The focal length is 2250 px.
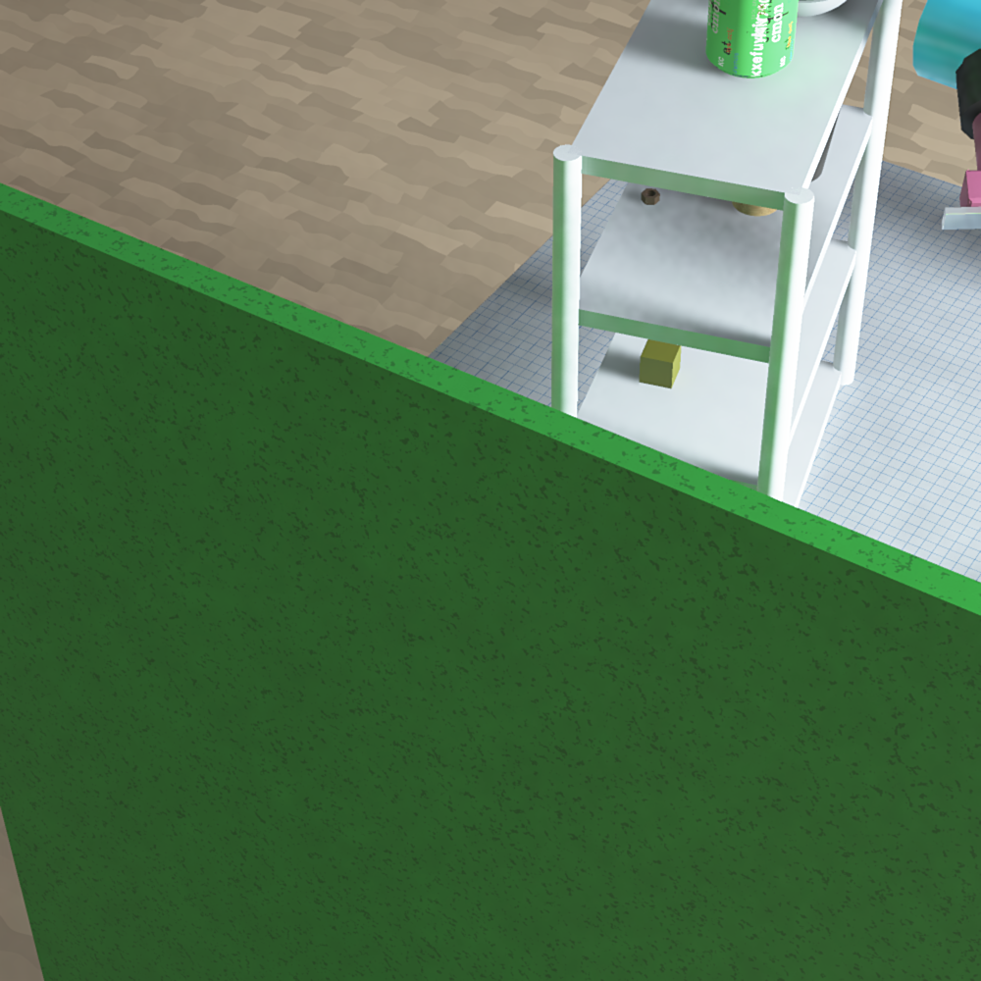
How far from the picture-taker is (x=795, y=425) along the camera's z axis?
179.1 centimetres

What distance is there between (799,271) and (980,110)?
7.75 inches

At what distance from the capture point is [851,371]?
203.8 centimetres

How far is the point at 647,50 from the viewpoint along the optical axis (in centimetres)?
167.5

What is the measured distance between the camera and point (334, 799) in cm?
147.2

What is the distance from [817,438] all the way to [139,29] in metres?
2.283

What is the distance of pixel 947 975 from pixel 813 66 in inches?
28.40

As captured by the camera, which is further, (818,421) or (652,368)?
(818,421)

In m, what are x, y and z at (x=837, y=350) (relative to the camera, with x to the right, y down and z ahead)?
(0.312, -0.126, 2.025)

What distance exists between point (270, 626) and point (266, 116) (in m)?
2.451

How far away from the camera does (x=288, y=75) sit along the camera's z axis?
12.524 ft

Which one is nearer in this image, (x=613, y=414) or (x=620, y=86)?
(x=620, y=86)

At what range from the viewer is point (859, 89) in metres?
3.764

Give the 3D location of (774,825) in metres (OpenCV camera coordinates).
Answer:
(0.155, 0.182, 1.226)

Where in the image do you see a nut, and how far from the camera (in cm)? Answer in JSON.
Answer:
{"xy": [650, 196], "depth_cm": 176.0}

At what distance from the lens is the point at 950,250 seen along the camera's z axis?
2192 millimetres

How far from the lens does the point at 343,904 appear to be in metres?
1.550

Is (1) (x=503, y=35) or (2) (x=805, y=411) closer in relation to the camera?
(2) (x=805, y=411)
